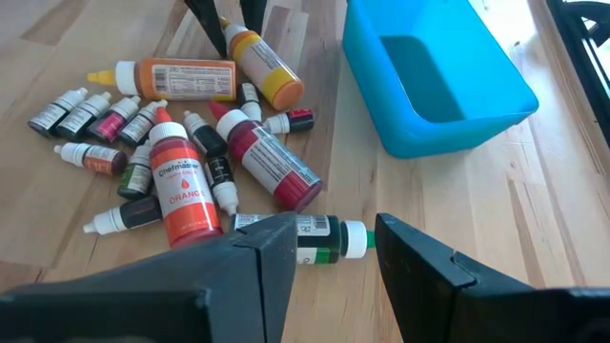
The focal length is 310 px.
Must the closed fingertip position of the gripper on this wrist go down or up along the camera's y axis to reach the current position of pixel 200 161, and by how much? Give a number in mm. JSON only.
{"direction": "up", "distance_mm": 28}

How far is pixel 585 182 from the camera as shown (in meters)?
0.323

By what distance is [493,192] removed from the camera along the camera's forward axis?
296mm

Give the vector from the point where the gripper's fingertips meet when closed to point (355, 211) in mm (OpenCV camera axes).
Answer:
(27, 14, 153)

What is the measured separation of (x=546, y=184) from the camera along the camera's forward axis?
31.3 cm

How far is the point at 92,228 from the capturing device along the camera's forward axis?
0.208 m

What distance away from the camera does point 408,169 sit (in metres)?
0.291

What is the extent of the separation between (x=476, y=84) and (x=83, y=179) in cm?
37.2

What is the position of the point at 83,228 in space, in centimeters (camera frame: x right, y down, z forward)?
(-15.5, 3.8, 20.9)

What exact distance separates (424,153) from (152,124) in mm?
241

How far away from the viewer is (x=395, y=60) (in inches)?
14.14

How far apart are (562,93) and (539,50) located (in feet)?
0.255

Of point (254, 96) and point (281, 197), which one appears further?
point (254, 96)

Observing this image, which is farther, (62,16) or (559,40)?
(559,40)

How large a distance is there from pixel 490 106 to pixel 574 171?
0.403 feet

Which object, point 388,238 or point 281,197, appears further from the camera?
point 281,197

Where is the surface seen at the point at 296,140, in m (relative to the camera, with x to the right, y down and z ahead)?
(-0.013, -0.030, 0.285)

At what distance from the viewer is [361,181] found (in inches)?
10.88

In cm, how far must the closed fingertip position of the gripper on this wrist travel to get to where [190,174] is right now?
14.5

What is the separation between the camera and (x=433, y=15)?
35.8 cm

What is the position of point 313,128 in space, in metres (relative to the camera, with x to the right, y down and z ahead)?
(0.002, -0.043, 0.294)

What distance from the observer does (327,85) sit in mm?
323

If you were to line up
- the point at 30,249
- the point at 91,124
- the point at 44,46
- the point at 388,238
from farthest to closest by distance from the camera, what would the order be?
the point at 44,46, the point at 91,124, the point at 30,249, the point at 388,238

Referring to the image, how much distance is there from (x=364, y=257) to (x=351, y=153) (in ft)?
0.314

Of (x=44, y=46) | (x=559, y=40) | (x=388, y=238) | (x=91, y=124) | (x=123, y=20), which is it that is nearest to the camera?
(x=388, y=238)

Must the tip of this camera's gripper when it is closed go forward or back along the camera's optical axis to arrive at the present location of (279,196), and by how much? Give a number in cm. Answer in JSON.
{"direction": "forward", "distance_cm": 12.1}

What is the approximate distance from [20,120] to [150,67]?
11.3 cm
